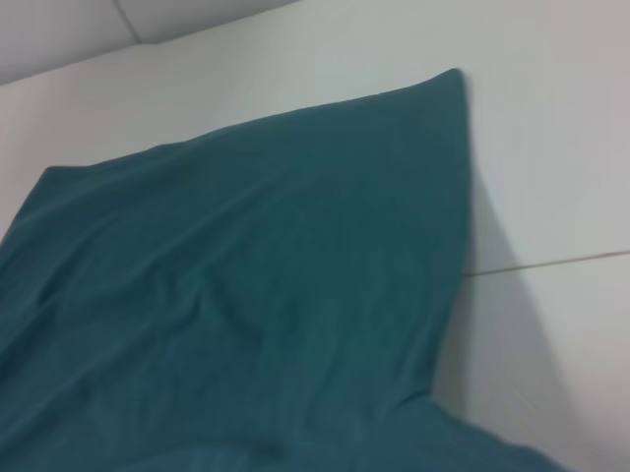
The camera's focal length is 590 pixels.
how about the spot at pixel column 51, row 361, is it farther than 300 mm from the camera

Yes.

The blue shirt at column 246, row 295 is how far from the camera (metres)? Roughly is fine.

Looks like 0.48 m.

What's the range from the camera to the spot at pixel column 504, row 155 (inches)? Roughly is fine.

20 in or so.

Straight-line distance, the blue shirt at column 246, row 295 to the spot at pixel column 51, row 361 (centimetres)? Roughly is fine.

Just about 18 cm.

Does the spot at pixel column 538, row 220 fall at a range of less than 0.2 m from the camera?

No.

